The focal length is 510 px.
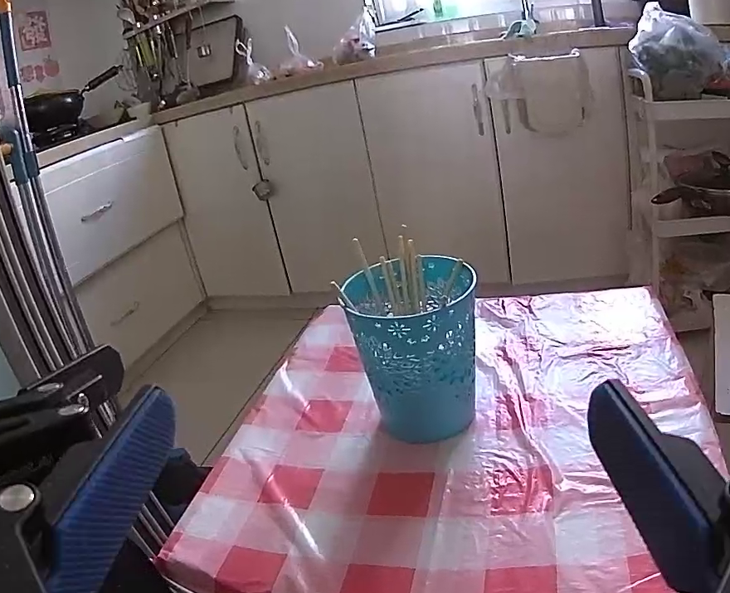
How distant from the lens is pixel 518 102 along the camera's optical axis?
122.9cm

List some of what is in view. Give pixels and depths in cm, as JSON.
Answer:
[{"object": "teal basket", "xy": [421, 356], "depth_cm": 44.9}]

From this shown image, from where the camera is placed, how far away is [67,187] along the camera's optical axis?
1.215 metres

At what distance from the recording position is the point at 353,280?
52.2 centimetres

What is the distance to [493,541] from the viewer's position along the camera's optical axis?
1.224 feet

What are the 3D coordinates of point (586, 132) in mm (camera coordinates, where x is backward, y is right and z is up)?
(-1224, 596, 432)

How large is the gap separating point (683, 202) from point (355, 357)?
90.3 centimetres

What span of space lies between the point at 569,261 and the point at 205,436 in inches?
44.70

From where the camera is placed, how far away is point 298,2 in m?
1.767

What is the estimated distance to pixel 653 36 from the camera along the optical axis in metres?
0.895

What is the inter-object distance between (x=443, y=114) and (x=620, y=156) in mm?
509

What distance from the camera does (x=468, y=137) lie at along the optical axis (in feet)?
4.382

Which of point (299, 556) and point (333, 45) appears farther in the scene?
point (333, 45)

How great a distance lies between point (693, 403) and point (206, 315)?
1737mm

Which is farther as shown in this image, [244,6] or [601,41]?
[244,6]

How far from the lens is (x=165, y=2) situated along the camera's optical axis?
178.4 centimetres

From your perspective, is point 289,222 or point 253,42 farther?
point 253,42

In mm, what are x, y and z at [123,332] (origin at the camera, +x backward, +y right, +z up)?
(-1483, -761, -125)
